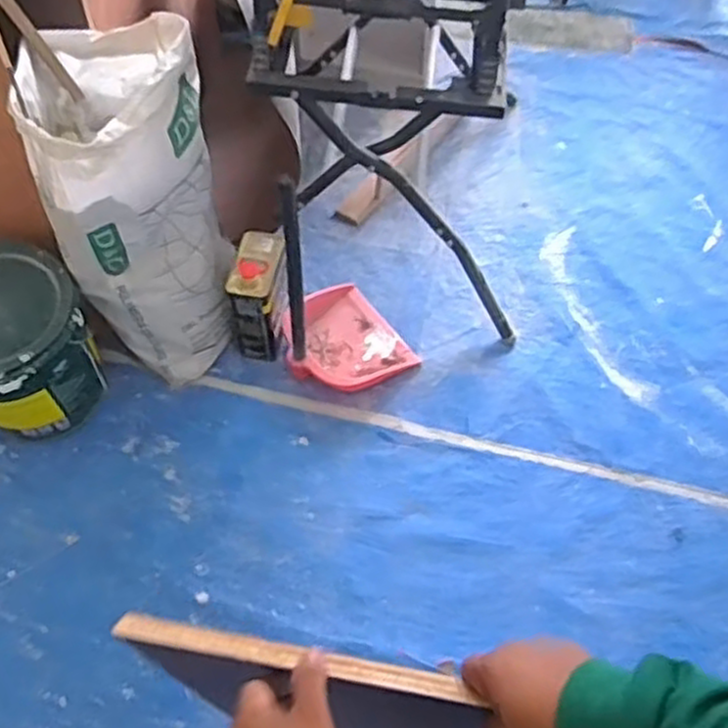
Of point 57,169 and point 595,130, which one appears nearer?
point 57,169

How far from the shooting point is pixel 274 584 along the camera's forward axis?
1.48 metres

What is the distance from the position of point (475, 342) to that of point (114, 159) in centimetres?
90.1

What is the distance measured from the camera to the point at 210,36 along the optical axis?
222.8 cm

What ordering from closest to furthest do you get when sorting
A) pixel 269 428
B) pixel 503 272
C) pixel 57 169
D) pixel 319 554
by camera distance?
1. pixel 57 169
2. pixel 319 554
3. pixel 269 428
4. pixel 503 272

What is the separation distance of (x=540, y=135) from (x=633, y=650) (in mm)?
1387

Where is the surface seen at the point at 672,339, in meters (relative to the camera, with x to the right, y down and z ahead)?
(0.701, -0.057, 1.752)

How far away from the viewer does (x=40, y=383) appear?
142.9 cm

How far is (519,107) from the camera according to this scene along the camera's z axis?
2.22m

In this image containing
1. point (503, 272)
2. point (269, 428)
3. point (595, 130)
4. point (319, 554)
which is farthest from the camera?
point (595, 130)

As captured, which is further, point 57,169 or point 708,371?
point 708,371

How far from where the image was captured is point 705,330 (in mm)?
1763

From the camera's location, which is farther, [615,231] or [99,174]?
[615,231]

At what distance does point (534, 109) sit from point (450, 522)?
1.27m

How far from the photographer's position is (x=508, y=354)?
5.829 ft

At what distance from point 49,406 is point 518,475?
959mm

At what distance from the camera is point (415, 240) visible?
1.97 m

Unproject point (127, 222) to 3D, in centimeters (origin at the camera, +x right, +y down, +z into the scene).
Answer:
(-41.7, -25.0, 136.2)

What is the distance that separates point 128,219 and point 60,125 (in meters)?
0.23

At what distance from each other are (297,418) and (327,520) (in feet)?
0.81

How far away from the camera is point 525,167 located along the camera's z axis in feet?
6.96

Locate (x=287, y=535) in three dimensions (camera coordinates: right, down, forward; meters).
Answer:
(-0.152, 0.339, 1.524)

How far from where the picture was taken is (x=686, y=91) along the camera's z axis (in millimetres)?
2227
